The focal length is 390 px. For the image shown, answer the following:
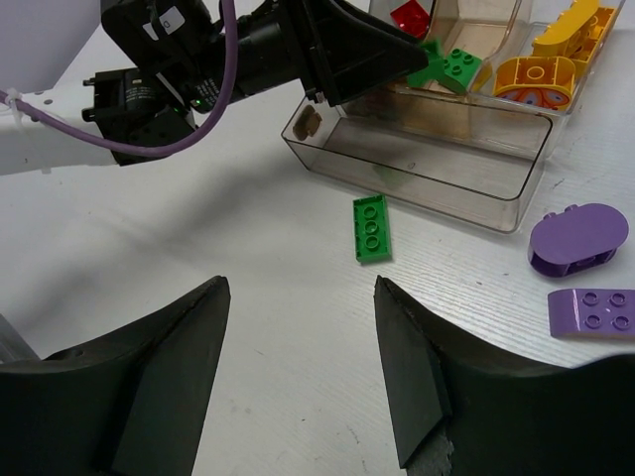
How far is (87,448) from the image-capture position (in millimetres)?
63

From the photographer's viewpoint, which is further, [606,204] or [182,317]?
[606,204]

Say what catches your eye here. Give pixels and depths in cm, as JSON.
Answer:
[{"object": "flat green brick", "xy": [370, 227], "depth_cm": 37.6}]

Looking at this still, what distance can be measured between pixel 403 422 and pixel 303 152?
32.9 cm

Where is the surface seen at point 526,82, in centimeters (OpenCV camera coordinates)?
(18.1, -14.0, 33.3)

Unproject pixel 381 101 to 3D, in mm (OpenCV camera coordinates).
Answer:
(63, -142, 387)

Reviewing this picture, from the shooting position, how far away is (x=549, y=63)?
0.330 meters

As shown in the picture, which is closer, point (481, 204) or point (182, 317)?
point (182, 317)

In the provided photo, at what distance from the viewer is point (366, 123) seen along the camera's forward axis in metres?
0.435

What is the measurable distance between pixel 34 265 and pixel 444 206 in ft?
1.947

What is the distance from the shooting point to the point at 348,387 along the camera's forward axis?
33.1 centimetres

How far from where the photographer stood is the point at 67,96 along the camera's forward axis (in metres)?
0.323

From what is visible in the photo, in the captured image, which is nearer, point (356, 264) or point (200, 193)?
point (356, 264)

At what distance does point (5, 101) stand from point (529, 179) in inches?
16.61

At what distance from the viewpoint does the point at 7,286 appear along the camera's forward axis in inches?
23.07

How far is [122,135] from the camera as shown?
33.0cm

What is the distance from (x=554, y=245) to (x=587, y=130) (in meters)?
0.132

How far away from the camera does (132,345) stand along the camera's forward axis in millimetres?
81
